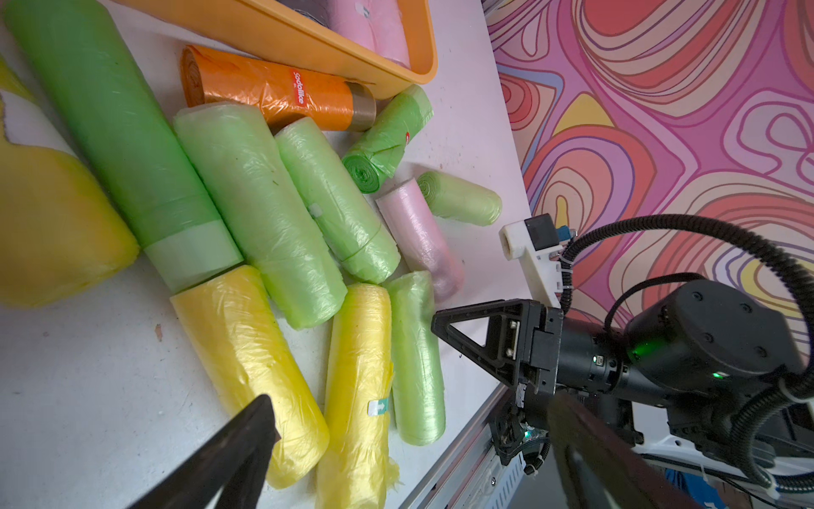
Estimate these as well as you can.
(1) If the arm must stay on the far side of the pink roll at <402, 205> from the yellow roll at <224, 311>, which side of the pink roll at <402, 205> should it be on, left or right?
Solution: right
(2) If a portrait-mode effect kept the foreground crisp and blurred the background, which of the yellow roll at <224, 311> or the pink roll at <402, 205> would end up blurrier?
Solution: the pink roll
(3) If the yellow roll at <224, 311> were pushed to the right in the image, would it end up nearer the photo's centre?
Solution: yes
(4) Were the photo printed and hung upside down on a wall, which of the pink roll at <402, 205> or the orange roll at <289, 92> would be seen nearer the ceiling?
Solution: the pink roll
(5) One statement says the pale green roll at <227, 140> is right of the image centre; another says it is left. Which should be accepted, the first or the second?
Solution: the second
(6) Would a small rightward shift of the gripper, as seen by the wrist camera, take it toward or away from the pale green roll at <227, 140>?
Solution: away from
